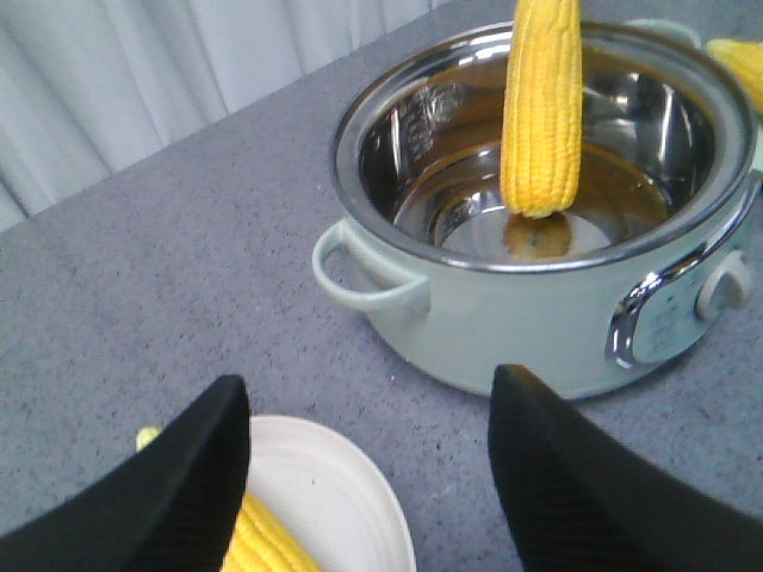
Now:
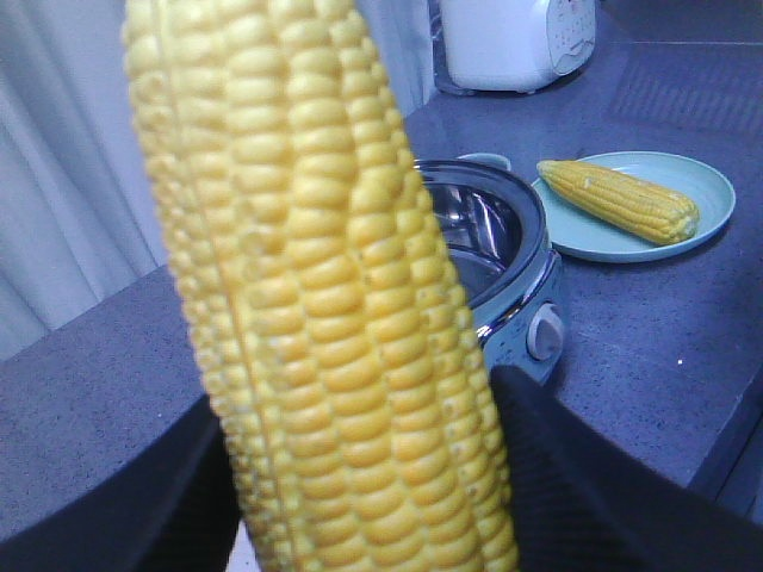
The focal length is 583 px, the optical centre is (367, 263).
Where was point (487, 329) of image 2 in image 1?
[654, 278]
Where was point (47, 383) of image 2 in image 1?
[108, 231]
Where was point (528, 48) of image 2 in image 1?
out of view
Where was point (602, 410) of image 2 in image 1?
[756, 381]
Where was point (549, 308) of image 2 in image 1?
[737, 256]
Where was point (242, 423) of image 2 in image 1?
moved
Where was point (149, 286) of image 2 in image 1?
[218, 136]
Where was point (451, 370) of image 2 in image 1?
moved
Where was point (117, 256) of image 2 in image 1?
[185, 97]
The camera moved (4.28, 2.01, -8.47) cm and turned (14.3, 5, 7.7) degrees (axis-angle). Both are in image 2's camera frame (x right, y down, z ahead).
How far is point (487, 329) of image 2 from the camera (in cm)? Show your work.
Match in image 1: (654, 278)
Lens distortion: small
Without the rotation = (654, 278) rotated by (-14.3, -5, -7.7) degrees = (610, 388)
Shift in x = 610 - 487 = 123 px
Pixels from centre = 610 - 367 = 243 px
Depth = (focal length * move right - pixels from centre * move ahead) / shift = (583 * 4.28 - 243 * (-8.47)) / 123 = (2495.24 - (-2058.21)) / 123 = 4553.45 / 123 = 37.0 cm
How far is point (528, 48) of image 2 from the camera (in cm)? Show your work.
Match in image 1: out of view, so can't triangulate
Depth by eye: about 86.4 cm
